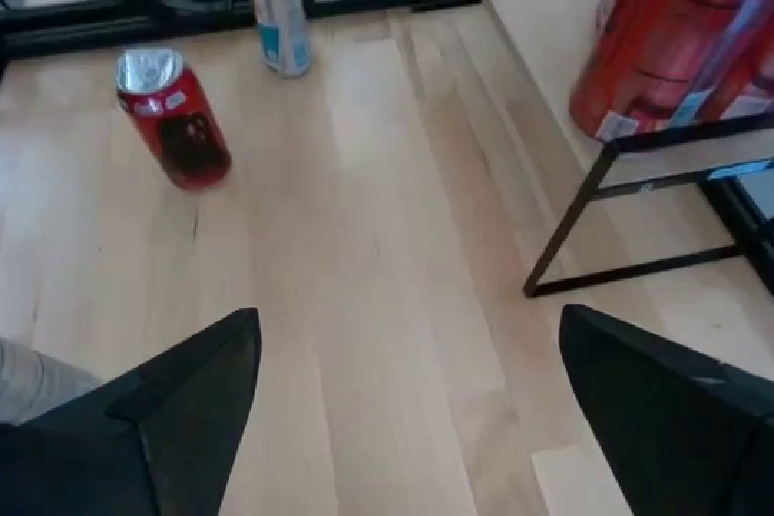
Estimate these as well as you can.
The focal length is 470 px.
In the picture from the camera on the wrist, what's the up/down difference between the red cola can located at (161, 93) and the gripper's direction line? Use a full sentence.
In the gripper's frame, the red cola can located at (161, 93) sits relative to its pointing line, up or down, at 4.8 cm up.

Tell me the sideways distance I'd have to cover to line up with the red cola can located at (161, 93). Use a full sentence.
The arm's lateral step to align the jaws with the red cola can located at (161, 93) is 16.9 cm to the left.

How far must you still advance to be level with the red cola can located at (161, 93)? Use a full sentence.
In the gripper's forward direction, the gap from the tips to the red cola can located at (161, 93) measures 28.6 cm.

